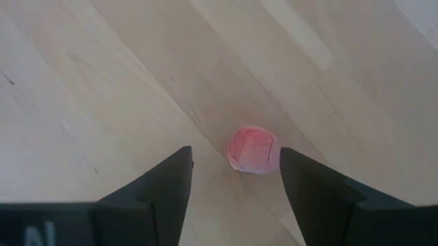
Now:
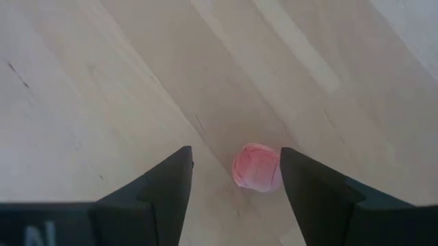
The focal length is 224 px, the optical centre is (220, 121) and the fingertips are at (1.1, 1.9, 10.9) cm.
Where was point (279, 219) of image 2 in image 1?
[278, 201]
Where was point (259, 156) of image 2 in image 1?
[253, 137]
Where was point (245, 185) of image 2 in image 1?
[241, 168]
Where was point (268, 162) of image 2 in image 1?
[263, 143]
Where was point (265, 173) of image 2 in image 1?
[260, 154]
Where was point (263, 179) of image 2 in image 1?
[259, 161]
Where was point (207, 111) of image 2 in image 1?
[199, 98]
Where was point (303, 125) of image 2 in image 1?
[298, 103]
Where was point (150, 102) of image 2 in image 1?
[142, 95]
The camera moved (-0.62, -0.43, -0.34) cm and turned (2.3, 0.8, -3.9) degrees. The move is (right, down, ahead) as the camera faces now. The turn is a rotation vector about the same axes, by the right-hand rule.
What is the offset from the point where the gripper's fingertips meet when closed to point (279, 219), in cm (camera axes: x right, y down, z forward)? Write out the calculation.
Same point in image 1: (278, 201)
Lens distortion: small
Without the rotation = (278, 201) rotated by (-2.3, -0.8, 3.9) degrees = (270, 215)
Shift in x = 270 - 279 = -9 px, too small to triangulate
Depth by eye ≈ 13.9 cm
Right of the camera = (x - centre x) * depth / focal length = (279 - 220) * 13.9 / 224 = 3.7 cm
Down from the camera = (y - centre y) * depth / focal length = (219 - 121) * 13.9 / 224 = 6.1 cm
From the fingertips = (right, down, depth) - fingertips = (3.7, 6.1, 13.9) - (1.1, 1.9, 10.9) = (2.6, 4.2, 3.0) cm
Would the fingertips close on that exact spot? no
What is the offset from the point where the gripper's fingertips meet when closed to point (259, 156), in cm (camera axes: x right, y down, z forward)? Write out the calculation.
Same point in image 1: (253, 137)
Lens distortion: small
Without the rotation = (253, 137) rotated by (-2.3, -0.8, 3.9) degrees = (248, 148)
Shift in x = 248 - 259 = -11 px
Pixels from centre = 248 - 220 = 28 px
Depth = (focal length * move right - pixels from centre * move ahead) / shift = (224 * (-0.62) - 28 * (-0.34)) / (-11) = (-138.88 - (-9.52)) / (-11) = -129.36 / (-11) = 11.8 cm
Right of the camera = (x - centre x) * depth / focal length = (259 - 220) * 11.8 / 224 = 2.1 cm
Down from the camera = (y - centre y) * depth / focal length = (156 - 121) * 11.8 / 224 = 1.8 cm
From the fingertips = (right, down, depth) - fingertips = (2.1, 1.8, 11.8) - (1.1, 1.9, 10.9) = (1.0, -0.1, 0.9) cm
Would the fingertips close on that exact spot? maybe
